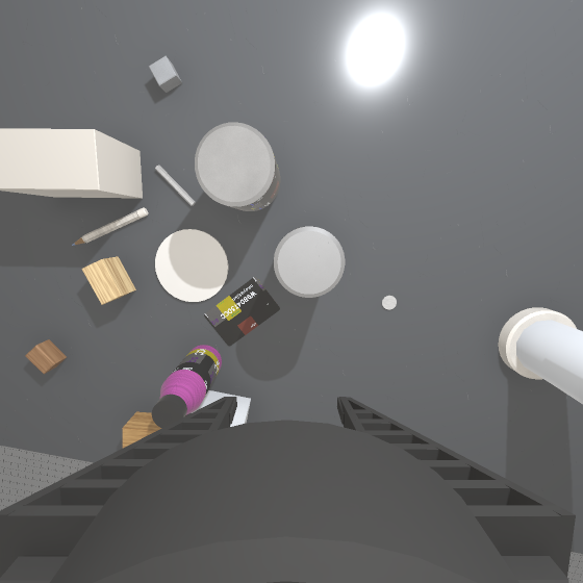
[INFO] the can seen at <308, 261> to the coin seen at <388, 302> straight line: 17.2 centimetres
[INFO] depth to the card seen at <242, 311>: 45.6 centimetres
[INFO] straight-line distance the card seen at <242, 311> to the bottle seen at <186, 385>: 12.5 centimetres
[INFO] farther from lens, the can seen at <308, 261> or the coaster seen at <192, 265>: The coaster
